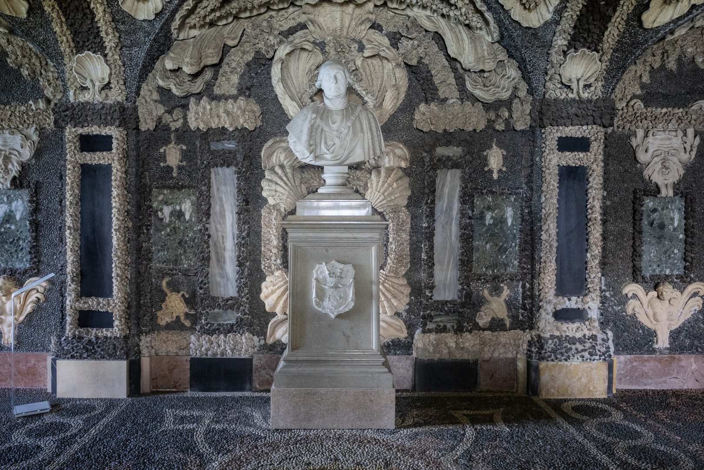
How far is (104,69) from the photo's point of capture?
292 cm

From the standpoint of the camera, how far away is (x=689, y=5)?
2.81m

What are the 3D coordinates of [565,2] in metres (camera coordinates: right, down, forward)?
(1.38, -1.50, 2.81)

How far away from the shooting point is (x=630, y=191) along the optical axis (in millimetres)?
3162

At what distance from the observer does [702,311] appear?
3.20 metres

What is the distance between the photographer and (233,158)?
10.2 feet

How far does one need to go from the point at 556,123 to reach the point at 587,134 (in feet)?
0.75

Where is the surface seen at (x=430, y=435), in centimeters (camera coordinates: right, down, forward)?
(42, 108, 235)

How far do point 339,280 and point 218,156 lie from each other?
54.7 inches

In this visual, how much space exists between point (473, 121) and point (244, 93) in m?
1.64

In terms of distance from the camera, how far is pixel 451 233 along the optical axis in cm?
312

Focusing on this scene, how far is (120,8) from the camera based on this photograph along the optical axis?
283 centimetres

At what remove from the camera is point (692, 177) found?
3.18m

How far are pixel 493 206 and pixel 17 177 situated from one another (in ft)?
11.3

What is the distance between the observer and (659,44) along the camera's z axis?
3.12 metres

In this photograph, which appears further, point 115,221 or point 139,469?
point 115,221

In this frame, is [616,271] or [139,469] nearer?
[139,469]

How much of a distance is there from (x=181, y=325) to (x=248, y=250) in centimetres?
72

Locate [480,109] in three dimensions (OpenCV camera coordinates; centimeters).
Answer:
(91, -89, 308)

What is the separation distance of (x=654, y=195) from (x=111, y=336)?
3967 mm
